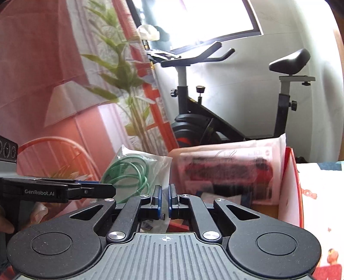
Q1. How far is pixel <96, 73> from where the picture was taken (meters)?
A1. 0.534 m

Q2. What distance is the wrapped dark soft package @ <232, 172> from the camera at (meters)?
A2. 0.316 m

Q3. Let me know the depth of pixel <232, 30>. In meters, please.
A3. 0.861 m

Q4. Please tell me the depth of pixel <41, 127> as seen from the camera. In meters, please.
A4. 0.384 m

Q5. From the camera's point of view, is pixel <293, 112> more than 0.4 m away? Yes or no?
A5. Yes

